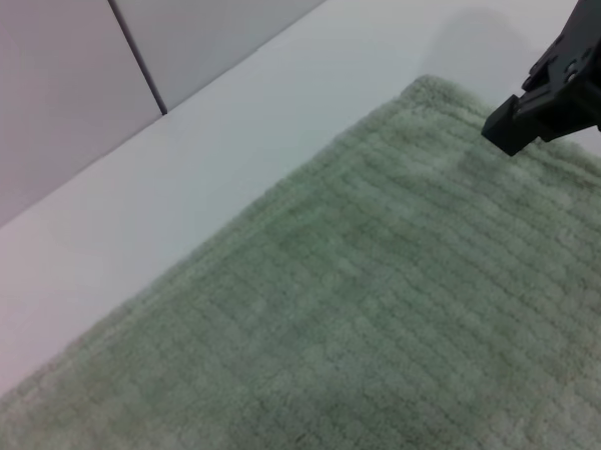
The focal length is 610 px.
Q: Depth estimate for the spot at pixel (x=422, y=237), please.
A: The photo places the spot at pixel (x=422, y=237) at a depth of 30.9 cm.
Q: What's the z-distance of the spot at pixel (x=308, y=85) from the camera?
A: The camera sees the spot at pixel (x=308, y=85) at a depth of 40.0 cm.
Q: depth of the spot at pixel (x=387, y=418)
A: From where the picture was taken, the spot at pixel (x=387, y=418) is about 26.1 cm away.
